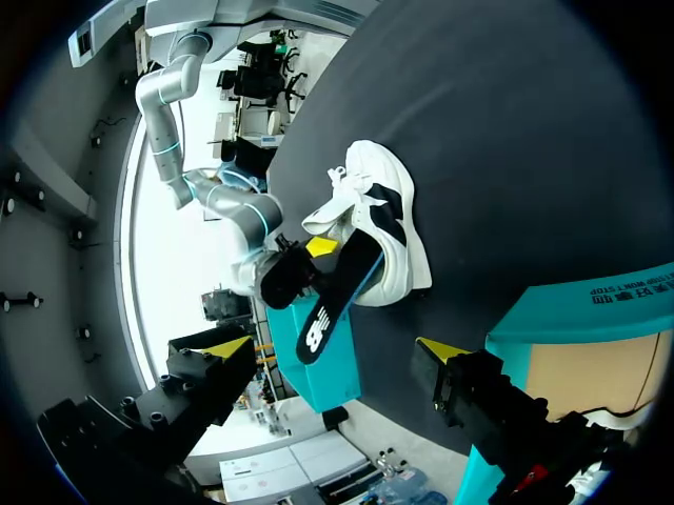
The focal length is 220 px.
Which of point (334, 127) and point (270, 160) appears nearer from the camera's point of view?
point (334, 127)

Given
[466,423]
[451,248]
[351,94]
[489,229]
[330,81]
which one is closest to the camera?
[466,423]

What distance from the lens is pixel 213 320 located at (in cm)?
239.6

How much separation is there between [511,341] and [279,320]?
79.3cm

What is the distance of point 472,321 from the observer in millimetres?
257

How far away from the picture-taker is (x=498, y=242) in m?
0.217

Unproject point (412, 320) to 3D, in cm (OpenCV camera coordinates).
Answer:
(13.4, 10.9, 36.0)

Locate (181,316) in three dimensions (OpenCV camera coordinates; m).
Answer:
(-2.154, 0.820, 2.514)

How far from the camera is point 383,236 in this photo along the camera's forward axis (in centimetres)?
29.7

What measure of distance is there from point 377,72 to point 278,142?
2849 mm

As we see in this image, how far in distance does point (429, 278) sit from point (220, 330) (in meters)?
2.368

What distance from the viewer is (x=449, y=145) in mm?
255

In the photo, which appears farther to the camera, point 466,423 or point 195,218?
point 195,218

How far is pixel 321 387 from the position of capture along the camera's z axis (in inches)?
18.66

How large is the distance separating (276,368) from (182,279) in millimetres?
1898

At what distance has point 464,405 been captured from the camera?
0.050 m

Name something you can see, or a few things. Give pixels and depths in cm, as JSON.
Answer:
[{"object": "shoe", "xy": [384, 222], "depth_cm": 30.8}]

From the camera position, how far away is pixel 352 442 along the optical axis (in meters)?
2.267
